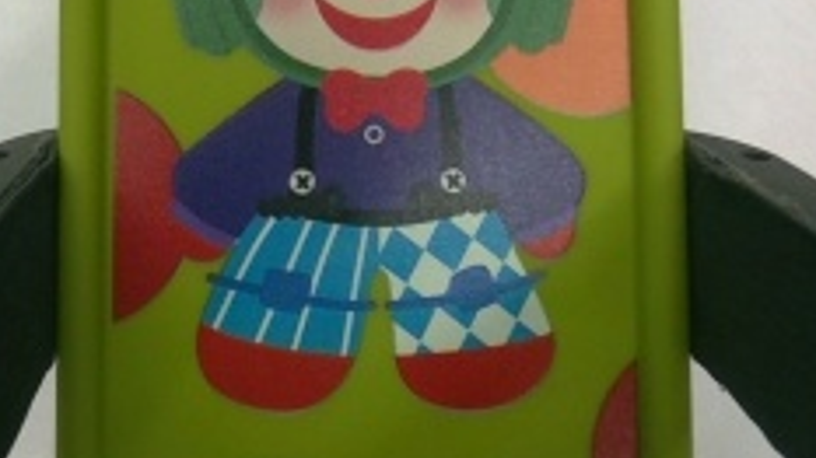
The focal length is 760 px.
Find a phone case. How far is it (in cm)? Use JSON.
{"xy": [376, 333], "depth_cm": 8.2}
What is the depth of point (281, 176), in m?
0.08
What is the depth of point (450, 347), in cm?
8.2
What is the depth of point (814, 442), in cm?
6.7
